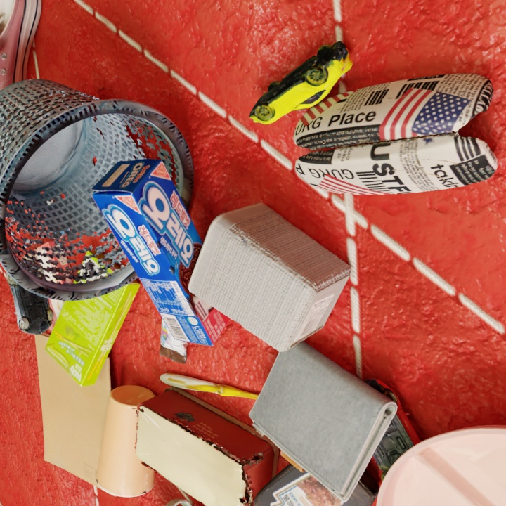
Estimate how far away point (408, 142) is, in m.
0.487
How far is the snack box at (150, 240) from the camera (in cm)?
65.1
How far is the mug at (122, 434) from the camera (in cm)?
82.9
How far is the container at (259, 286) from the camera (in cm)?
60.8
